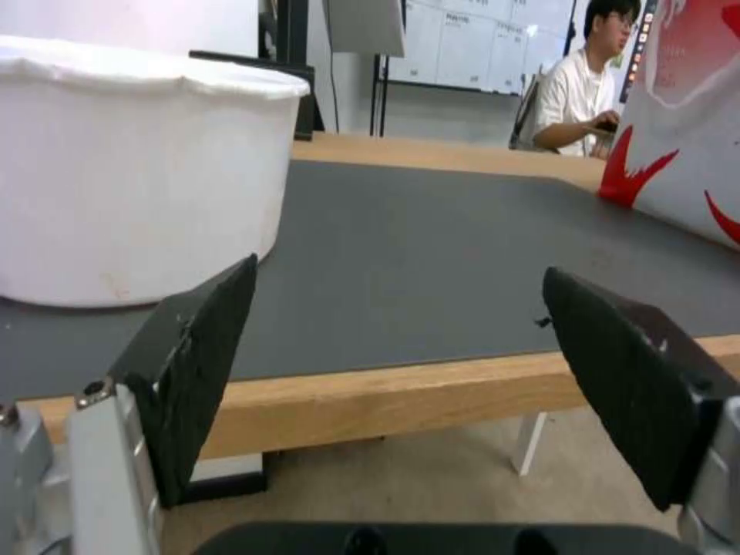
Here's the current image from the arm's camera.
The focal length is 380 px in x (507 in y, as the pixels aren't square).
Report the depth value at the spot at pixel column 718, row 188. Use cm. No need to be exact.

about 44cm

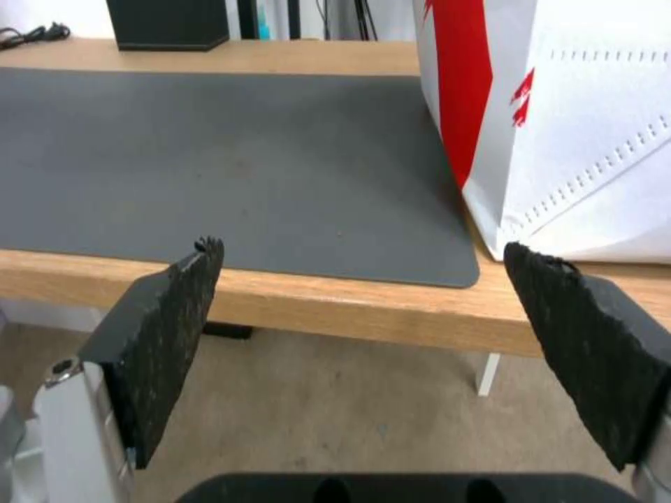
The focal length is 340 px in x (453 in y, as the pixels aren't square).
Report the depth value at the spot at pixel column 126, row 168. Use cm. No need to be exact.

about 35cm

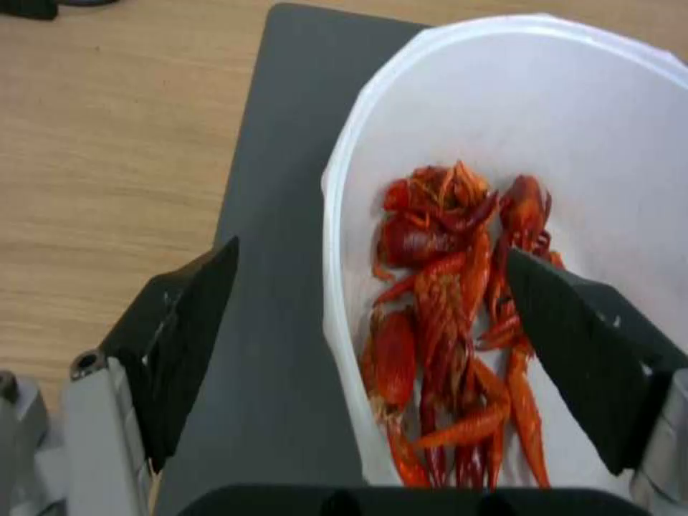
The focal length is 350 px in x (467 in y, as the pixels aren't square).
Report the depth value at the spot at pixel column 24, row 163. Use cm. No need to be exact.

about 27cm

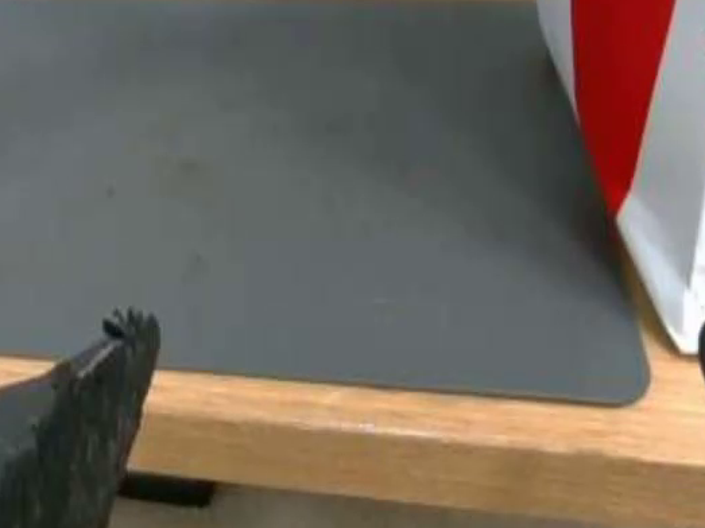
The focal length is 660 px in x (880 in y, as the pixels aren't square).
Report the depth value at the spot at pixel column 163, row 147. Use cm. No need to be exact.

about 38cm

